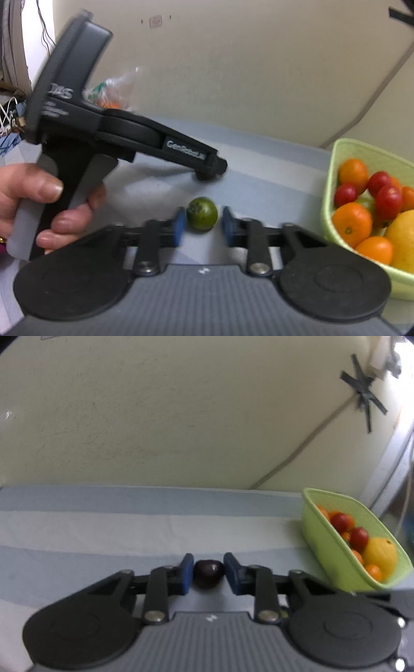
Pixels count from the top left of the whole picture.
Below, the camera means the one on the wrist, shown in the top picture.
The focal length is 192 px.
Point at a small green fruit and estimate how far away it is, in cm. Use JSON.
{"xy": [202, 214], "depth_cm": 14.1}
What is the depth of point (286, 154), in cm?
25.1
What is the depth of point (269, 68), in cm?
25.5
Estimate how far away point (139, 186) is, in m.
0.207
